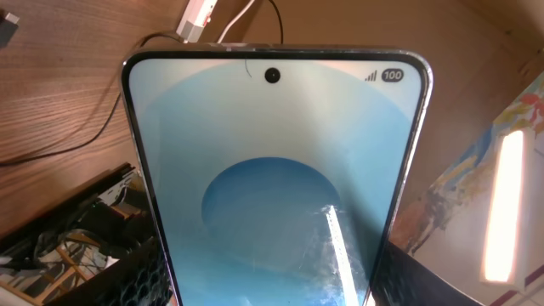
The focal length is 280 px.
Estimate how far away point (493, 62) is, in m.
0.759
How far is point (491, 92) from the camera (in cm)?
78.5
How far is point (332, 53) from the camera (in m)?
0.060
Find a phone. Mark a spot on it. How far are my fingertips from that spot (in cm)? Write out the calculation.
Where the fingertips would meet: at (269, 251), depth: about 9.5 cm
Phone: at (276, 127), depth: about 6.8 cm
Forward = object depth - fingertip depth = 6.8 - 9.5 = -2.7 cm
Right of the fingertips: about 0.2 cm
Down from the fingertips: about -4.0 cm
Total distance = sqrt(forward^2 + right^2 + down^2) = sqrt((-2.7)^2 + 0.2^2 + (-4.0)^2) = 4.8 cm
